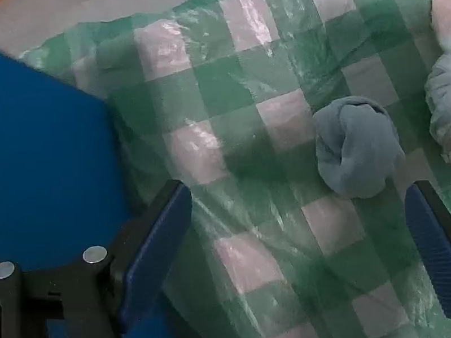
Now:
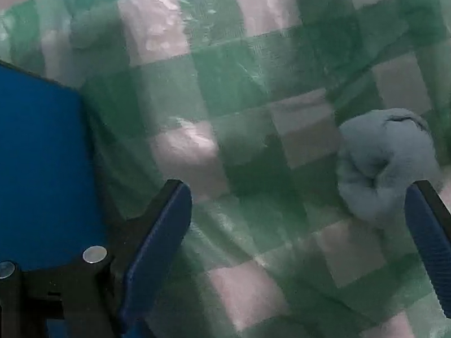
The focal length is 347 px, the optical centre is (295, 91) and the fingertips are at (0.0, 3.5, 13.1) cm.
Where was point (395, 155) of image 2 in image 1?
[350, 130]
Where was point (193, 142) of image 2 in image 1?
[198, 137]
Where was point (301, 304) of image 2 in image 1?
[292, 270]
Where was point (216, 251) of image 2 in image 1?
[219, 224]
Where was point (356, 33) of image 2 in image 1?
[325, 41]
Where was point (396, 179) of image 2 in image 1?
[352, 149]
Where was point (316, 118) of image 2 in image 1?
[296, 112]
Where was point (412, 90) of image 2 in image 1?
[378, 84]
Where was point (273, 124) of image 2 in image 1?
[261, 119]
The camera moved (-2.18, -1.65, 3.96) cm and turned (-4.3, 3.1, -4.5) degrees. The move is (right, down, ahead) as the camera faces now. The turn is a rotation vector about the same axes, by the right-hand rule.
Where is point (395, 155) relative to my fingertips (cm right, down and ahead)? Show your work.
Same point in image 1: (350, 130)
Lens distortion: small
Corrected for the turn = (350, 130) rotated by (4.3, -3.1, 4.5) degrees = (328, 107)
Shift in x = 328 - 395 = -67 px
Pixels from centre = 328 - 295 = 33 px
Depth = (focal length · move right - pixels from centre · move ahead) / shift = (347 · (-2.18) - 33 · 3.96) / (-67) = (-756.46 - 130.68) / (-67) = -887.14 / (-67) = 13.2 cm
Right of the camera = (x - centre x) · depth / focal length = (395 - 295) · 13.2 / 347 = 3.8 cm
Down from the camera = (y - centre y) · depth / focal length = (155 - 91) · 13.2 / 347 = 2.4 cm
From the fingertips = (right, down, depth) - fingertips = (3.8, 2.4, 13.2) - (0.0, 3.5, 13.1) = (3.8, -1.1, 0.1) cm
Between the fingers? maybe
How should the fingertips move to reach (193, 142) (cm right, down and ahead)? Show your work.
Same point in image 1: (198, 137)
Lens distortion: small
Corrected for the turn = (198, 137) rotated by (4.3, -3.1, 4.5) degrees = (176, 103)
Shift in y = 103 - 142 = -39 px
Pixels from centre = 103 - 91 = 12 px
Depth = (focal length · move down - pixels from centre · move ahead) / shift = (347 · (-1.65) - 12 · 3.96) / (-39) = (-572.55 - 47.52) / (-39) = -620.07 / (-39) = 15.9 cm
Right of the camera ≈ -4.9 cm
Down from the camera ≈ 2.4 cm
From the fingertips = (right, down, depth) - fingertips = (-4.9, 2.4, 15.9) - (0.0, 3.5, 13.1) = (-4.9, -1.1, 2.8) cm
Between the fingers? no
